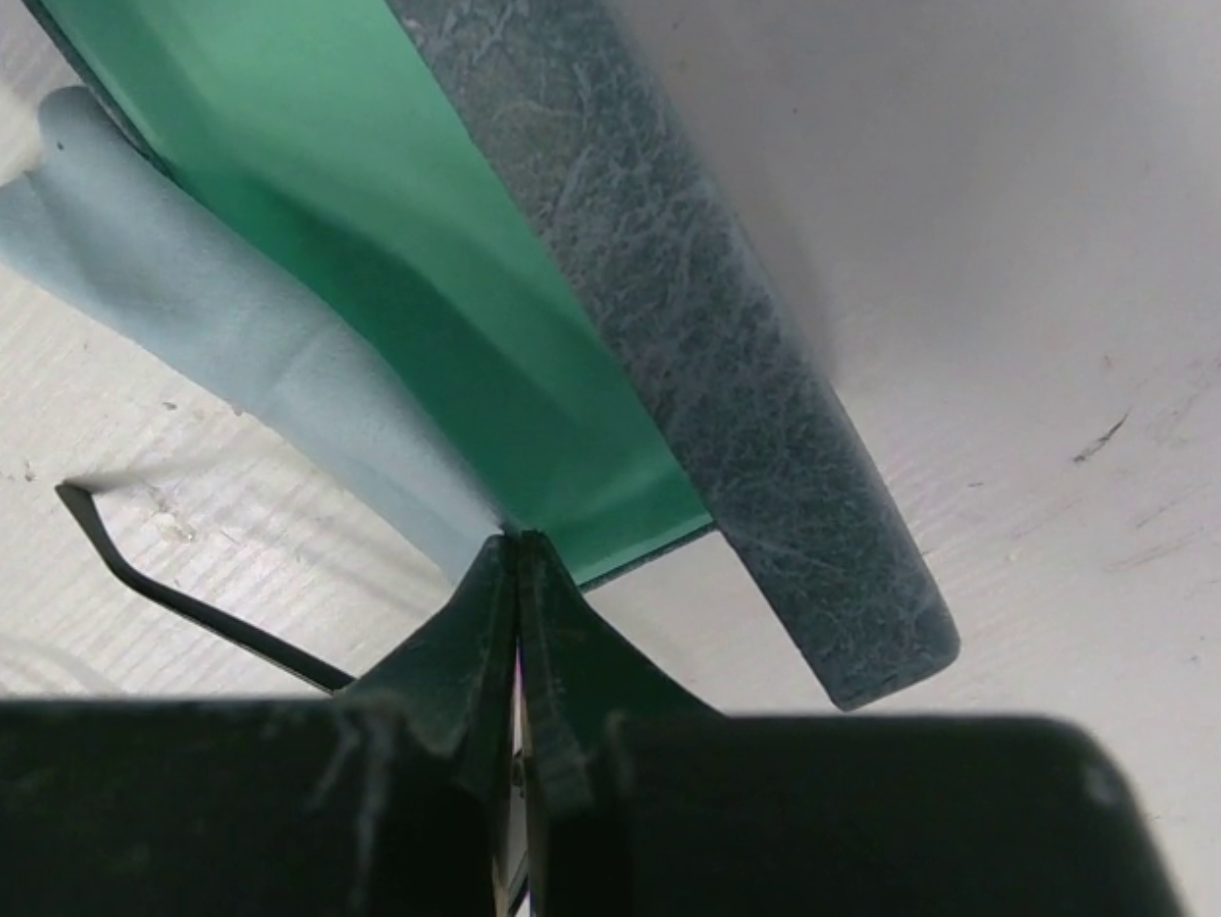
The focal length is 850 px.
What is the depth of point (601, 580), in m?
0.20
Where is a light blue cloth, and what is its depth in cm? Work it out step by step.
Pixel: (87, 224)
Endpoints: (33, 170), (486, 495)
Apparent size = sqrt((486 - 33)^2 + (495 - 170)^2) = 558 px
Real size ≈ 11.6 cm
Distance = focal length * real size / apparent size = 850 * 11.6 / 558 = 17.7 cm
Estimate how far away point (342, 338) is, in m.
0.17
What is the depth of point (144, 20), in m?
0.16
